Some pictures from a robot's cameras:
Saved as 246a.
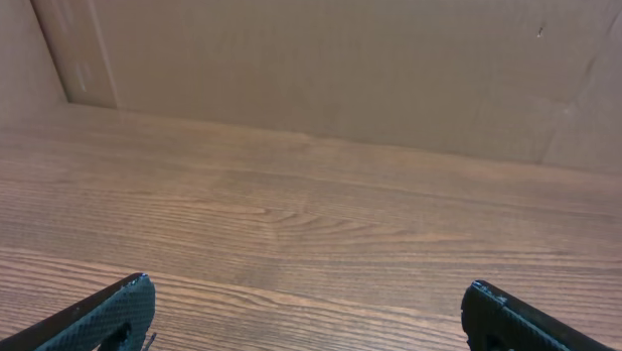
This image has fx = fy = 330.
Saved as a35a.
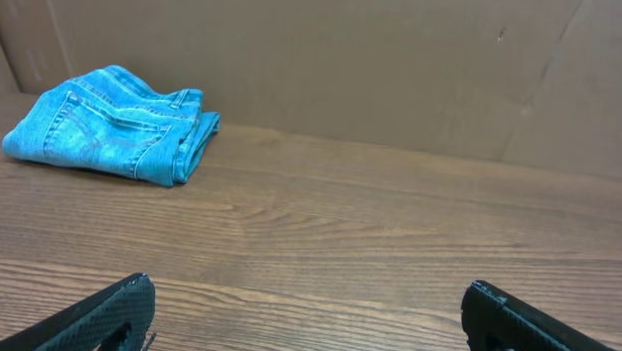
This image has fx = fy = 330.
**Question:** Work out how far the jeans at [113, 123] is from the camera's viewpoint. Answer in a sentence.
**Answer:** The depth is 426 mm.

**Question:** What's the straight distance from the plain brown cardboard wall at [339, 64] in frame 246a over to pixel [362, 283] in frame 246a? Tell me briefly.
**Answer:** ~362 mm

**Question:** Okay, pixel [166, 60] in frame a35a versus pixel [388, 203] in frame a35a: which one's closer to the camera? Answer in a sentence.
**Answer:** Pixel [388, 203] in frame a35a is the nearer one.

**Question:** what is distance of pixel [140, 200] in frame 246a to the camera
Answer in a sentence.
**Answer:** The depth is 395 mm.

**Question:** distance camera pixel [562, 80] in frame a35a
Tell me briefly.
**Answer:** 548 mm from the camera.

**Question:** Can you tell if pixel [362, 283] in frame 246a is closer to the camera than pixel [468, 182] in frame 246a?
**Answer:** Yes.

